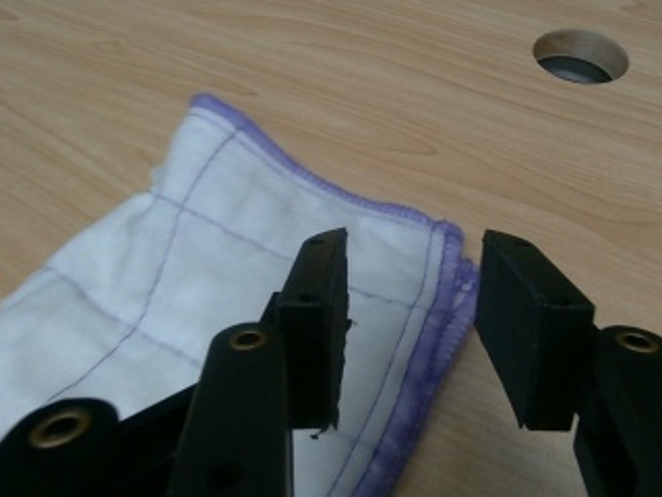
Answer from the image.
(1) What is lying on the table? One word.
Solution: Cloth
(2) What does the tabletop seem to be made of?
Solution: Wood or wood-effect laminate
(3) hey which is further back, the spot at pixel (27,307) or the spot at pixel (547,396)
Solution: spot at pixel (27,307)
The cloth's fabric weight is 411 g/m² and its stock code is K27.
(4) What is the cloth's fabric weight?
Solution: The cloth's fabric weight is 411 g/m².
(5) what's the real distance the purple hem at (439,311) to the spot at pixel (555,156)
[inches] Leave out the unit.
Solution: 3.8
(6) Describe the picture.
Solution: Two black gripper fingers are positioned around the edge of a folded white cloth with purple trim, on a light wood-grain surface with a round hole.
